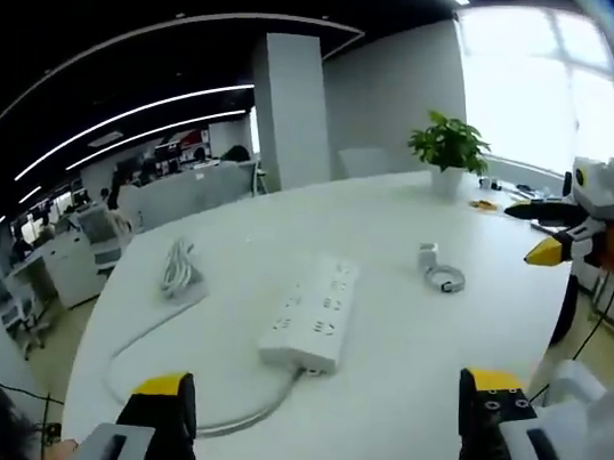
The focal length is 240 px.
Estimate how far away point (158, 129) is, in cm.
351.1
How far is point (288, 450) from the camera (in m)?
0.166
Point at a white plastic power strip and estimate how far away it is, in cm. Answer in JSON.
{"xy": [306, 333], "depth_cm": 26.0}
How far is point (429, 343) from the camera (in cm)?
26.2
